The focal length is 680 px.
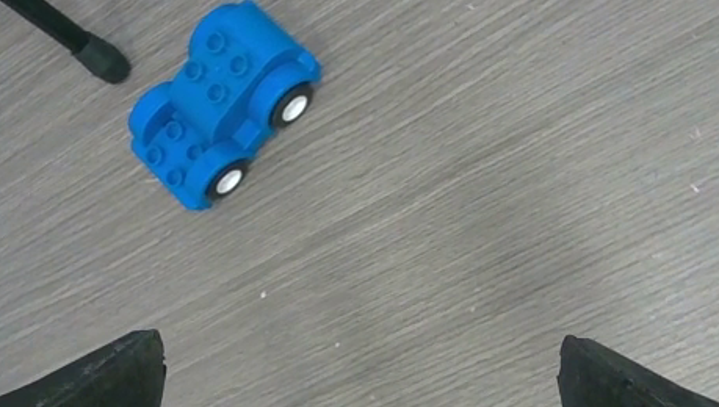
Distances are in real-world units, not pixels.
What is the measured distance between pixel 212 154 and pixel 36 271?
0.140m

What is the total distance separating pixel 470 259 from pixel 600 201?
0.204 ft

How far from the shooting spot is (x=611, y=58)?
0.979 feet

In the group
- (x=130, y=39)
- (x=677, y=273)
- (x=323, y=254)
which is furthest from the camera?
(x=130, y=39)

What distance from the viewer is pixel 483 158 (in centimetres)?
31.1

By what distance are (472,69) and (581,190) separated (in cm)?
7.4

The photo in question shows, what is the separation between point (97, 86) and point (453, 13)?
0.634ft

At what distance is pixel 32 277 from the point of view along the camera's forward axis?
1.236 feet

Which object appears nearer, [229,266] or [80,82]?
[229,266]

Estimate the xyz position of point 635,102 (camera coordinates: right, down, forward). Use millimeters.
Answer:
(119, -43, 294)

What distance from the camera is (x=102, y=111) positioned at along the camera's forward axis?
0.371 meters

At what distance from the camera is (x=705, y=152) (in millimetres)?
284

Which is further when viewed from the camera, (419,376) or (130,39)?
(130,39)

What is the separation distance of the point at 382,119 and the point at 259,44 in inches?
2.60

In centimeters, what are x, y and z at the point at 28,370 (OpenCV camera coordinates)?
(-18.8, 9.5, 37.8)

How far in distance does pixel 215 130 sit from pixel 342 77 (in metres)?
0.067

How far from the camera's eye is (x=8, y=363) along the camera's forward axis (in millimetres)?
377

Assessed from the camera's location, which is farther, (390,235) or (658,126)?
(390,235)

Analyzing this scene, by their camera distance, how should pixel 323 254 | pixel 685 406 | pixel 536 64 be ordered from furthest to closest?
pixel 323 254 > pixel 536 64 > pixel 685 406

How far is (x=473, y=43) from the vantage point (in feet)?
1.036

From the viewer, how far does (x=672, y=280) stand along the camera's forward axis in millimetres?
284

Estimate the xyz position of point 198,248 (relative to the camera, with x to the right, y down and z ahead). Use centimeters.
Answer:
(-8.3, 2.3, 34.8)

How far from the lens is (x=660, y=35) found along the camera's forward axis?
0.962ft
